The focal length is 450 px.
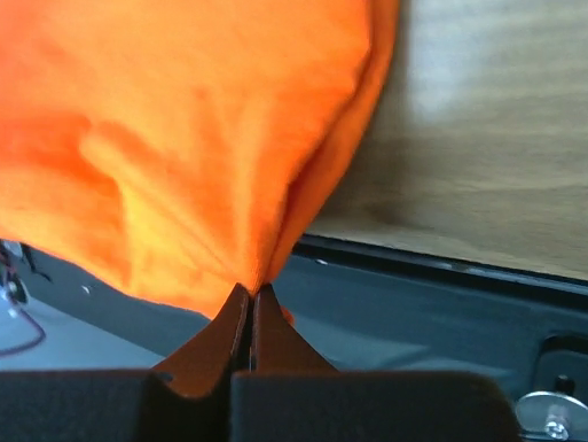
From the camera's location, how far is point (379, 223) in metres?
0.19

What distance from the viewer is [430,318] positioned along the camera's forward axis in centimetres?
19.6

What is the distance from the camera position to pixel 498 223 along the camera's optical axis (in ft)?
0.54

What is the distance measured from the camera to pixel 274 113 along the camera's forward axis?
0.516 feet

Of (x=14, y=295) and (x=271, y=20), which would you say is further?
(x=14, y=295)

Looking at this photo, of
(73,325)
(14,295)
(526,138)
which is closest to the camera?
(526,138)

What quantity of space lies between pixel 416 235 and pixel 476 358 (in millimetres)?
61

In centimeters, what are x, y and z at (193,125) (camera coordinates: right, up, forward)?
(-4.0, 3.8, 17.9)

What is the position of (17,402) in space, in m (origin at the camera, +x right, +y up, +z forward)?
(-0.020, -0.013, 0.031)

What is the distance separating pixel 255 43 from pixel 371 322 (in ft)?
0.44

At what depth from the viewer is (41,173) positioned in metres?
0.20

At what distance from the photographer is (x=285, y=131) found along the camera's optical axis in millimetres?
152

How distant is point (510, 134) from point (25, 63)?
0.22 meters

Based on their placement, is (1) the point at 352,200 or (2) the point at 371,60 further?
(1) the point at 352,200

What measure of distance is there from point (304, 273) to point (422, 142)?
0.296 feet

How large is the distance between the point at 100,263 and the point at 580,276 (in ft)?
0.63

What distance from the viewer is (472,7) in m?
0.14

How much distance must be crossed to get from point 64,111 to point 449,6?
174 mm

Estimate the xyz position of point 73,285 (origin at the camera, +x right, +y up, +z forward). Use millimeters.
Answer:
(-189, -55, 374)

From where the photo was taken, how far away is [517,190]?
15.5 centimetres

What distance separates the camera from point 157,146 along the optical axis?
18.4cm

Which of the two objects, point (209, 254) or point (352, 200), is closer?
point (209, 254)

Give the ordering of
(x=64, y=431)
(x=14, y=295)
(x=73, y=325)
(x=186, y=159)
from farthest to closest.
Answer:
(x=14, y=295), (x=73, y=325), (x=186, y=159), (x=64, y=431)
